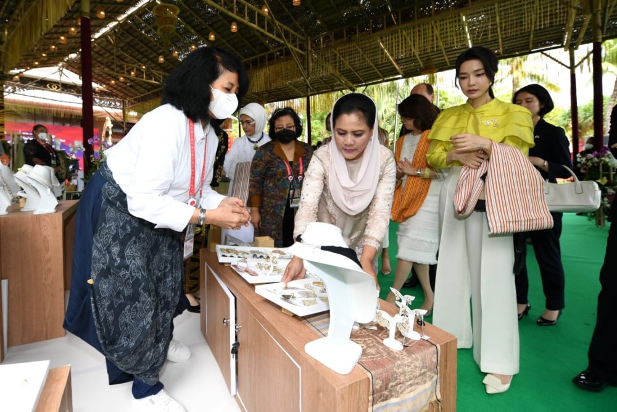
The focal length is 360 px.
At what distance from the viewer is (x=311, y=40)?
7254 mm

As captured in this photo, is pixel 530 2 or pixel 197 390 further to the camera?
pixel 530 2

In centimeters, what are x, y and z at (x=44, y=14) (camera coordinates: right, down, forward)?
(-355, -257, 487)

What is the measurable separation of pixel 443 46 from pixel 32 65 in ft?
36.8

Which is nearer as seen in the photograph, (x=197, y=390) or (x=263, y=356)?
(x=263, y=356)

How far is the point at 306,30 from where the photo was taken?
280 inches

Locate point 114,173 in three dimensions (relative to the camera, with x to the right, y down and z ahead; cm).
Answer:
(-63, -11, 117)

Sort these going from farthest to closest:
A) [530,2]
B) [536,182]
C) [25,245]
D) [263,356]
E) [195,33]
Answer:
[195,33]
[530,2]
[25,245]
[536,182]
[263,356]

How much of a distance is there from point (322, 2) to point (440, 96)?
12.9 meters

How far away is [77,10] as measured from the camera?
6.76 metres

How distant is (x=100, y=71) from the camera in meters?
11.1

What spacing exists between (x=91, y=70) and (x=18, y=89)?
11.0 m

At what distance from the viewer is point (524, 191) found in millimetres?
1373

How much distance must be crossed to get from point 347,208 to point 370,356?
28.2 inches

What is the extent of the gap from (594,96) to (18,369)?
666cm

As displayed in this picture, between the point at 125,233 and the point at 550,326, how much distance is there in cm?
232

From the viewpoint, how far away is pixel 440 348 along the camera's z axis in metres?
0.83

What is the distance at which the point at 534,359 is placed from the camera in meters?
1.78

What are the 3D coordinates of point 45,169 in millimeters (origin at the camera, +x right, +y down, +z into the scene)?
(-1669, -231, 2301)

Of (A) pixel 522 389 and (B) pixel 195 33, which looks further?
(B) pixel 195 33

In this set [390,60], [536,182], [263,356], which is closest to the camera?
[263,356]

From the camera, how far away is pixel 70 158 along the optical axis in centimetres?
536

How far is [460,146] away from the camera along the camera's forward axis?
4.55ft
